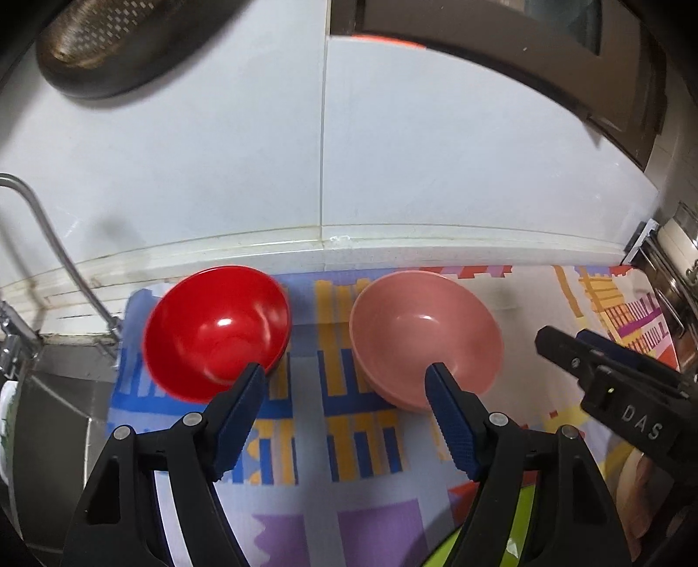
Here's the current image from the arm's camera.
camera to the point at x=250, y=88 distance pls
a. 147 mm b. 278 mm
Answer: a
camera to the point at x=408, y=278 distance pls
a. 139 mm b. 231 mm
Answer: b
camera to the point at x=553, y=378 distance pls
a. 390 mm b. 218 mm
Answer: b
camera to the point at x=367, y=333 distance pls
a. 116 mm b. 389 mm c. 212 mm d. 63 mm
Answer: c
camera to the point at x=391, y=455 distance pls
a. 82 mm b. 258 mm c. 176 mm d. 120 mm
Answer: c
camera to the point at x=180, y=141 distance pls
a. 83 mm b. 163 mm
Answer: b
